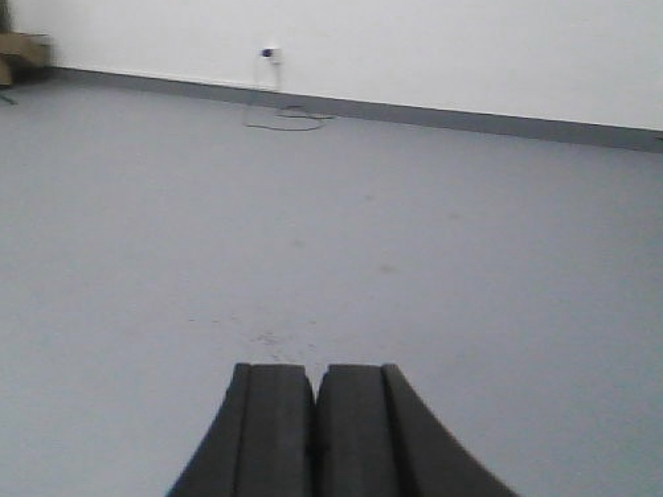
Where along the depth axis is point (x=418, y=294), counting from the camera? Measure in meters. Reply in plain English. 1.89m, roughly.
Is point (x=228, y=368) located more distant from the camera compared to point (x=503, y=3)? no
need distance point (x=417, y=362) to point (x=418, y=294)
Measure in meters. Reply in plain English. Close to 0.32m.
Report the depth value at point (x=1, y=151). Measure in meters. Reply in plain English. Roughly 3.22m.
